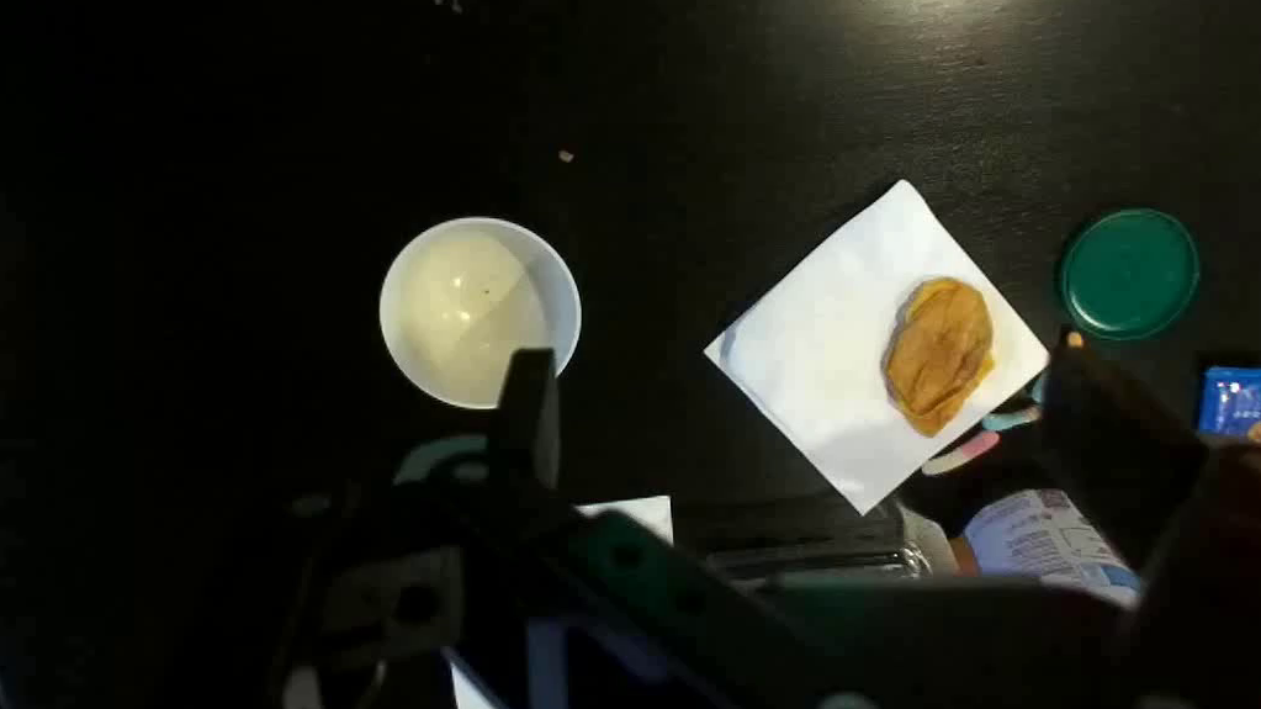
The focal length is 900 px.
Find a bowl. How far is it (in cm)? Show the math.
Position in the image: (482, 303)
Opposite edges: (391, 353), (566, 264)
Apparent size = √((566 - 391)² + (353 - 264)²) = 196 px
Physical size ≈ 12.0 cm
Depth = focal length · physical size / apparent size = 900 · 12.0 / 196 = 55.1 cm
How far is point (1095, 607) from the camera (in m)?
0.09
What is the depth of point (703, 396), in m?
0.60
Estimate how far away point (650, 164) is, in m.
0.57
